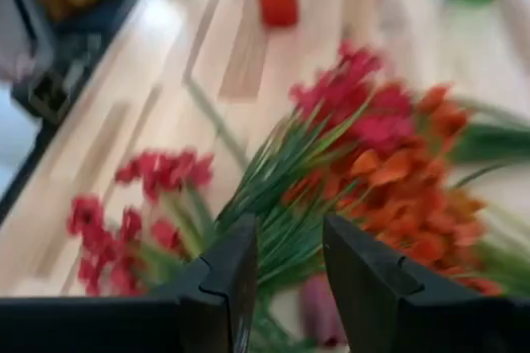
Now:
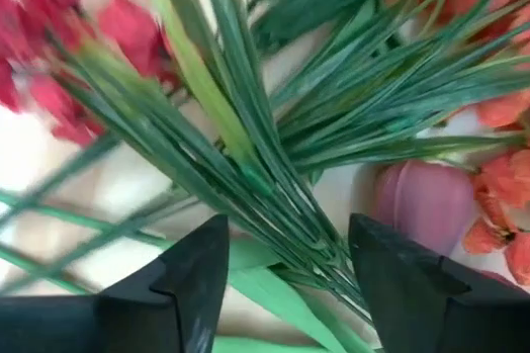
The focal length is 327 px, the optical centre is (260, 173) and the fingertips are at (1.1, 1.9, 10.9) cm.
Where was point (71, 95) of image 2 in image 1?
[130, 273]
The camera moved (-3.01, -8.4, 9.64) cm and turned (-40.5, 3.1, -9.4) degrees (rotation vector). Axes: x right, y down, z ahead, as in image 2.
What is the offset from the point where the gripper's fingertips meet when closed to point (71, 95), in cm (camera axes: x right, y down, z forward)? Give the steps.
Same point in image 1: (130, 273)
Lens distortion: small
With the camera's turn undone = (130, 273) rotated by (40.5, -3.1, 9.4) degrees = (104, 3)
Shift in y = 3 - 95 = -92 px
Pixels from centre = 3 - 173 = -170 px
Depth = (focal length * move down - pixels from centre * move ahead) / shift = (327 * (-8.4) - (-170) * 9.64) / (-92) = (-2746.8 - (-1638.8)) / (-92) = -1108 / (-92) = 12.0 cm
Right of the camera = (x - centre x) * depth / focal length = (71 - 260) * 12.0 / 327 = -6.9 cm
Down from the camera = (y - centre y) * depth / focal length = (95 - 173) * 12.0 / 327 = -2.9 cm
From the fingertips = (right, down, depth) - fingertips = (-6.9, -2.9, 12.0) - (1.1, 1.9, 10.9) = (-8.0, -4.8, 1.1) cm
Is that point where the fingertips would close? no
